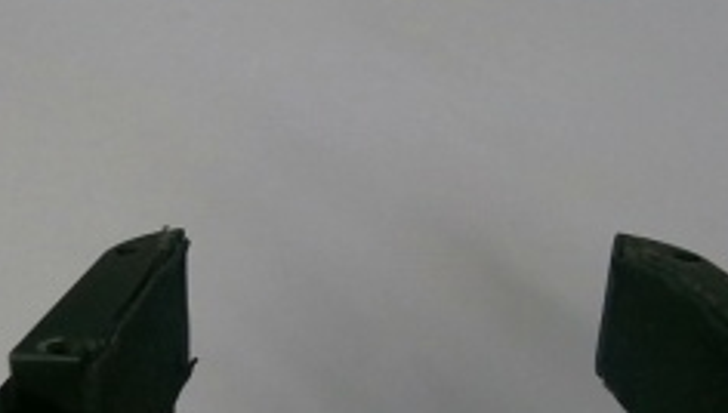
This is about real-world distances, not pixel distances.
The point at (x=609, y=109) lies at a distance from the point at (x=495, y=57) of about 44 mm.
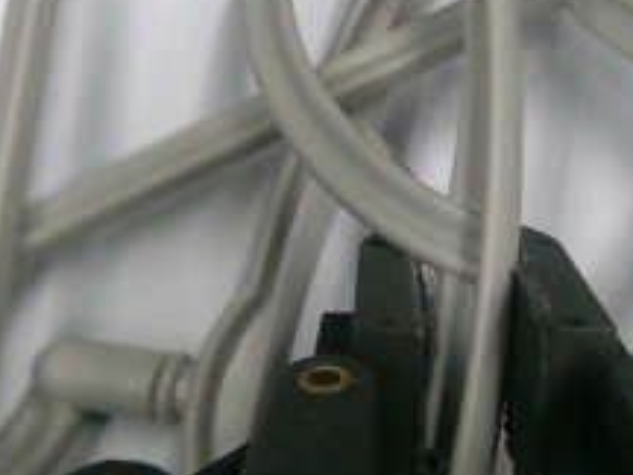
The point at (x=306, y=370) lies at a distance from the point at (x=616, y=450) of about 35 mm.
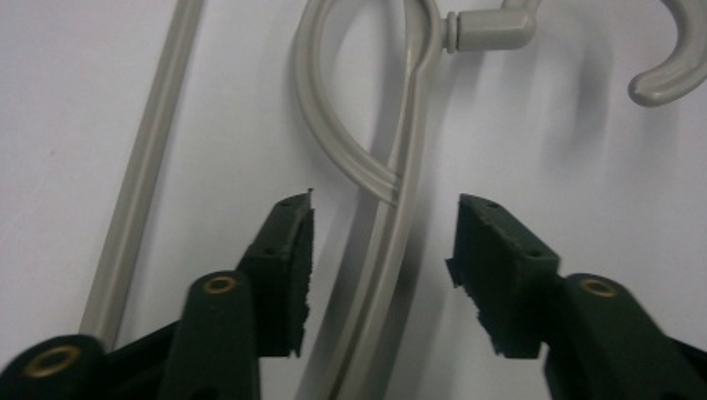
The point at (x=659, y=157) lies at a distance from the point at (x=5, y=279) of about 232 mm.
